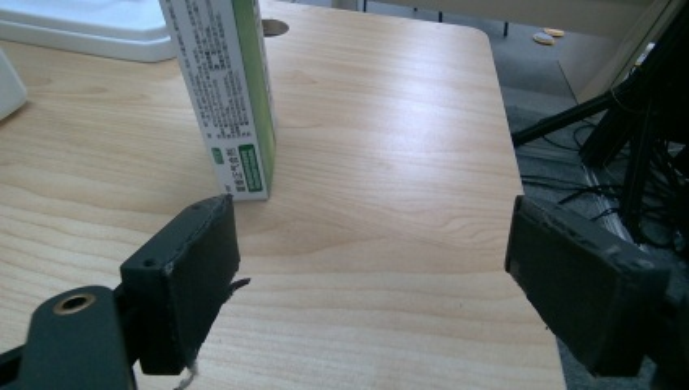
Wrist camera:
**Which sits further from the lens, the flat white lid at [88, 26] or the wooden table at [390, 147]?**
the flat white lid

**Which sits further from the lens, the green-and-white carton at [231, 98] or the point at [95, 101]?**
the point at [95, 101]

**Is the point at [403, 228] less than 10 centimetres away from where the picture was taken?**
no

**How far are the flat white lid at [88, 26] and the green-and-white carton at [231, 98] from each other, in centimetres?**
25.5 centimetres

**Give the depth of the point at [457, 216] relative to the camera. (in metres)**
0.217 metres

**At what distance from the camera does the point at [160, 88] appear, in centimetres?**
29.5 centimetres

